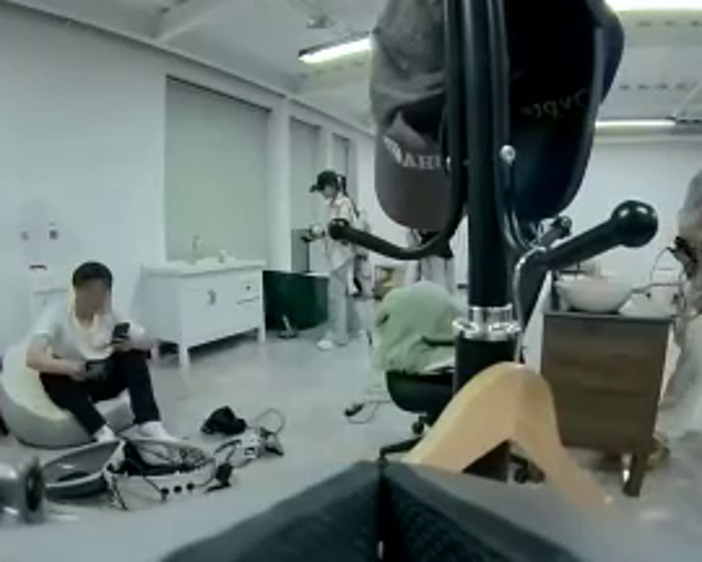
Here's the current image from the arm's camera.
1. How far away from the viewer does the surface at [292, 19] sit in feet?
9.8 feet.
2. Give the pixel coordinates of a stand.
[471, 100]
